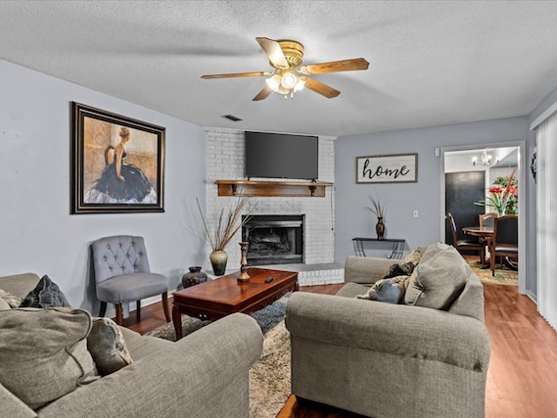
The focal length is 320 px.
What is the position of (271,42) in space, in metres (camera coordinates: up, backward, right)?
(0.96, -1.84, -0.04)

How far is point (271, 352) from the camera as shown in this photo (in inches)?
97.7

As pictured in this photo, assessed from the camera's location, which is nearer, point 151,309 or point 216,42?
point 216,42

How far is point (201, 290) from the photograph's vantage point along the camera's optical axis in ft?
8.98

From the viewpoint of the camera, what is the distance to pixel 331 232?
5.22 metres

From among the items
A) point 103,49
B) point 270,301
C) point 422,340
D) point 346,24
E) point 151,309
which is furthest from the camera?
point 151,309

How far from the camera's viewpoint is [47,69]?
8.97ft

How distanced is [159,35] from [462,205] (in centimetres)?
775

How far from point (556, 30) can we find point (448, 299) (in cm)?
189

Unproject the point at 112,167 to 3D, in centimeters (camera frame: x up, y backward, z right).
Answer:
(44, -343, -176)

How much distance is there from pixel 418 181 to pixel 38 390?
15.6ft

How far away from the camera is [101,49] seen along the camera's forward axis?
2.37 m

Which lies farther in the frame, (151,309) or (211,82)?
(151,309)

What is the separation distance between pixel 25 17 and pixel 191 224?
9.64 feet

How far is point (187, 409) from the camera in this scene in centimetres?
103

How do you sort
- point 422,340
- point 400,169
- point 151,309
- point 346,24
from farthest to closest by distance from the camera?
point 400,169 → point 151,309 → point 346,24 → point 422,340

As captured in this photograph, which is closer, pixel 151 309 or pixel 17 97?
pixel 17 97

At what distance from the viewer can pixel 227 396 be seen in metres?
1.27

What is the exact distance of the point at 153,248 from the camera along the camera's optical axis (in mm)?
3931

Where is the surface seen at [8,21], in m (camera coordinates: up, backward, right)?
(1.15, -2.00, -1.65)

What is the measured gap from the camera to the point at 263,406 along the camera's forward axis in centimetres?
183

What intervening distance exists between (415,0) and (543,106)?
265 cm

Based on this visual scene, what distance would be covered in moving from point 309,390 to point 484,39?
251cm
